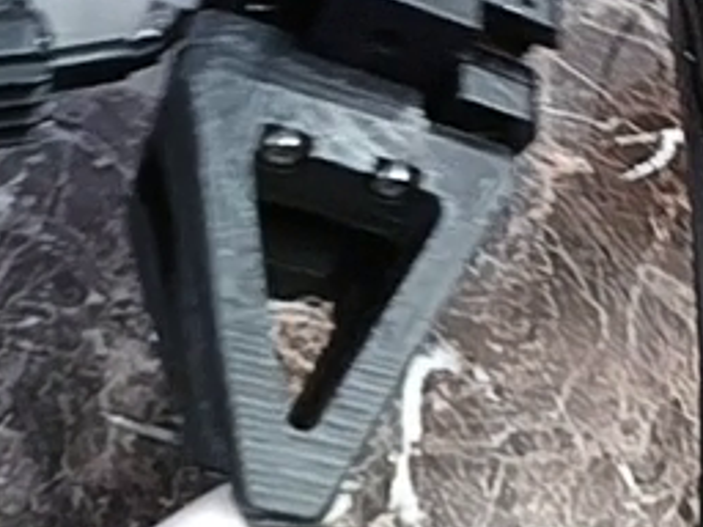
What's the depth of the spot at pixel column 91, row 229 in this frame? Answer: 297 millimetres
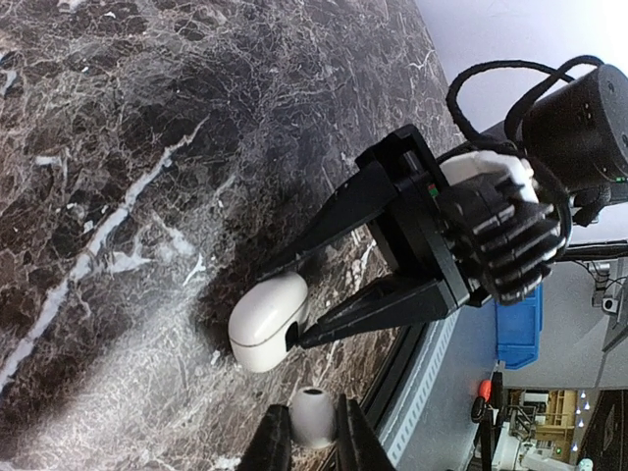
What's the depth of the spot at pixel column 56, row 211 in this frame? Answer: 108 millimetres
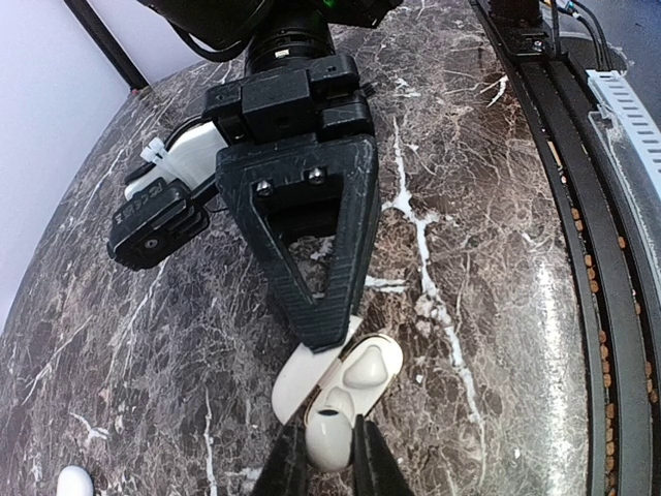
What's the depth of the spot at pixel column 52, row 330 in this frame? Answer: 336 millimetres
